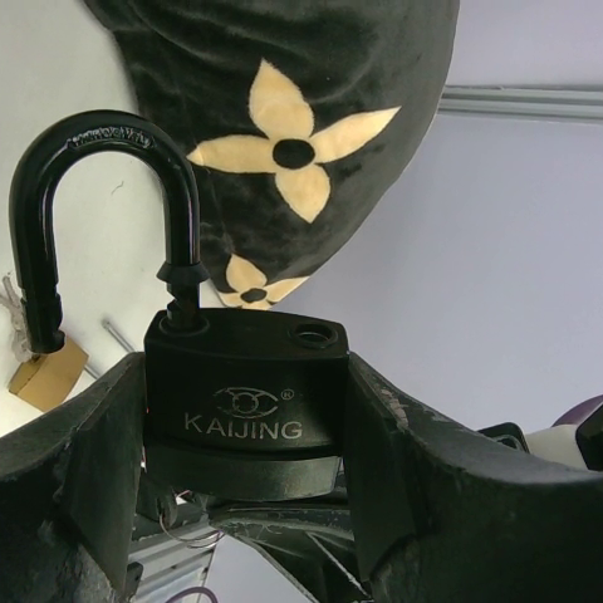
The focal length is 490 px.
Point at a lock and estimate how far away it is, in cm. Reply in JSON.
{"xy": [246, 392], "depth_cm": 12.3}
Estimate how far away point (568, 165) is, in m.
0.685
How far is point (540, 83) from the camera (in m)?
0.696
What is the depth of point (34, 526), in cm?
6.6
